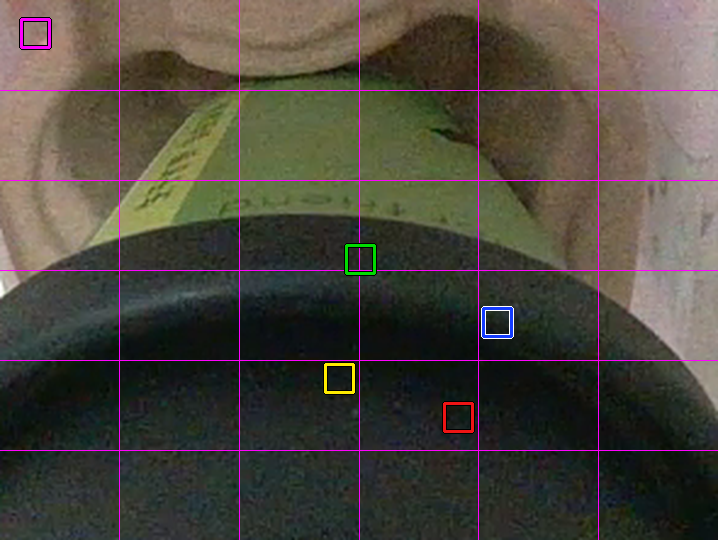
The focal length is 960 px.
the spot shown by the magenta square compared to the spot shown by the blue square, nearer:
The spot shown by the blue square
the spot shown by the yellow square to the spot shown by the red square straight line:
0.9 cm
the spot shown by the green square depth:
7.1 cm
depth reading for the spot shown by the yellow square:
7.1 cm
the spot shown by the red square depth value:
7.0 cm
